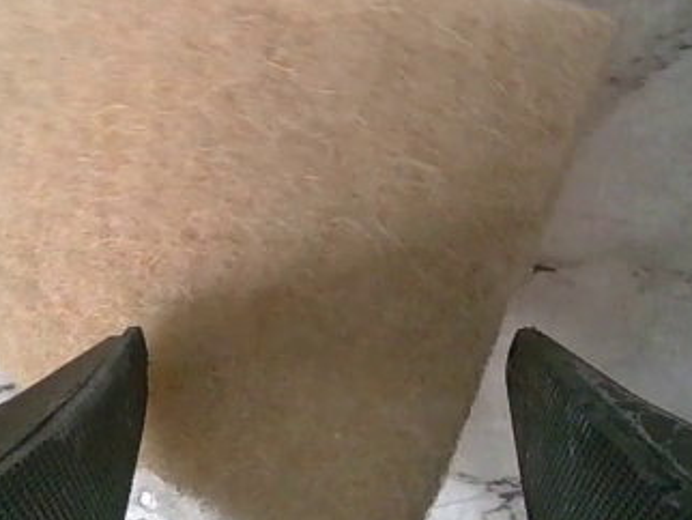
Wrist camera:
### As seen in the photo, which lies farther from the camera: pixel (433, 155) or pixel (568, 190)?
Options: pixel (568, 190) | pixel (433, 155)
pixel (568, 190)

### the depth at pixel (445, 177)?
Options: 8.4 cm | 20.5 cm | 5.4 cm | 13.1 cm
13.1 cm

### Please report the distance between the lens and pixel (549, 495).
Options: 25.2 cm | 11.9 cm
11.9 cm

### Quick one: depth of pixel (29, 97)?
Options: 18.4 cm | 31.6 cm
18.4 cm

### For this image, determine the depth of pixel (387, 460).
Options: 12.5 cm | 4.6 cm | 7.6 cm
12.5 cm

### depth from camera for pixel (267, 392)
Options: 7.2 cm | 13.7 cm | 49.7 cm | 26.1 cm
13.7 cm

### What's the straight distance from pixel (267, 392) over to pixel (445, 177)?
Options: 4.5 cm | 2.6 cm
4.5 cm

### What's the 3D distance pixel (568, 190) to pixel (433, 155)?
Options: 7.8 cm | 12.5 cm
7.8 cm

